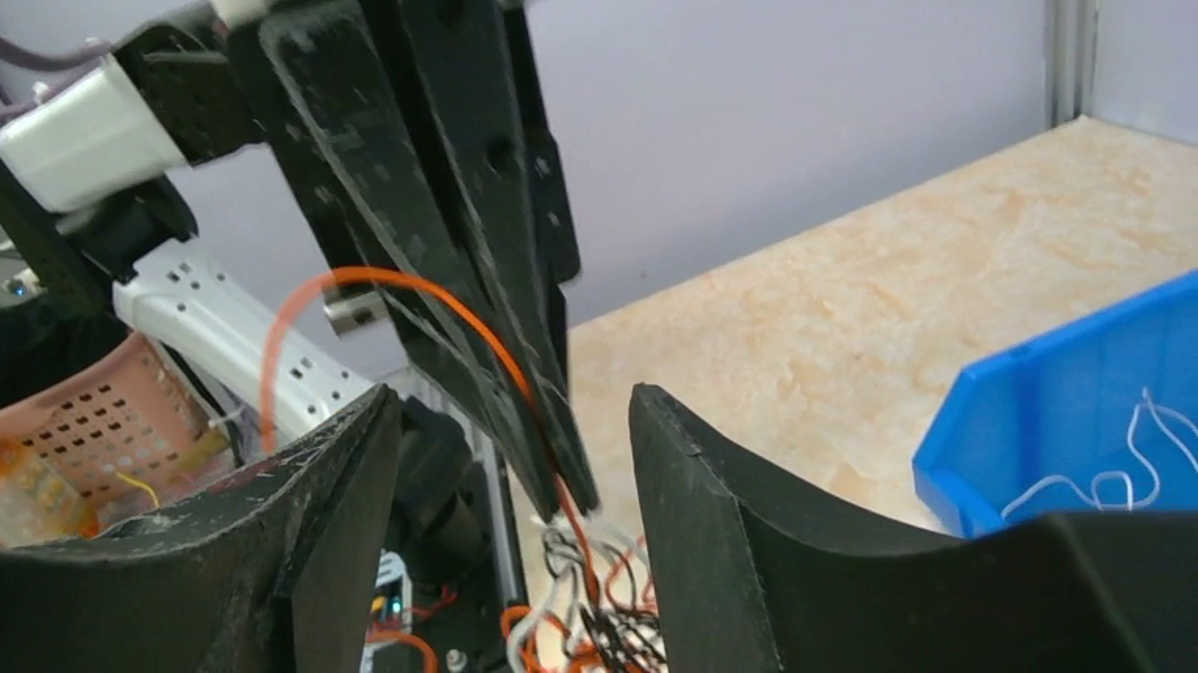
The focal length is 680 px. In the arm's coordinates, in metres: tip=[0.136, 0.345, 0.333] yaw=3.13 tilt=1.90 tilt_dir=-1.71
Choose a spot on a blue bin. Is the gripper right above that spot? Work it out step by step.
Blue bin: pixel (1030, 423)
Where the gripper would land: (518, 396)
Gap right in the picture ~ 0.224 m
Gap up in the picture ~ 0.181 m (as if seen from straight overhead; perspective puts the point's pixel below the landing spot)
Picture right, in the arm's axes = (cos(yaw), sin(yaw)) = (cos(3.13), sin(3.13)) = (-1.000, 0.012)
Picture up, in the arm's axes = (-sin(yaw), cos(yaw)) = (-0.012, -1.000)
Move = gap right * picture right + gap up * picture up = 0.224 * (-1.000, 0.012) + 0.181 * (-0.012, -1.000) = (-0.226, -0.178) m
New position = tip + move = (0.136, 0.345) + (-0.226, -0.178) = (-0.090, 0.167) m
Distance to move = sqrt((-0.226)**2 + (-0.178)**2) = 0.288 m
Lined up (within 0.02 m)? 0.288 >= 0.02, so no
